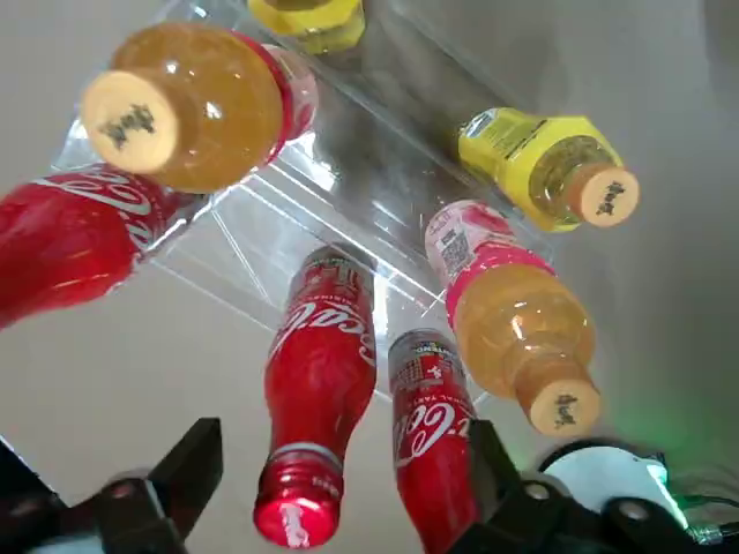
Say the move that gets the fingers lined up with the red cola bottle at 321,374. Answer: 13mm left, 10mm up
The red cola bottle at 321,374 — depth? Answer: Roughly 184mm
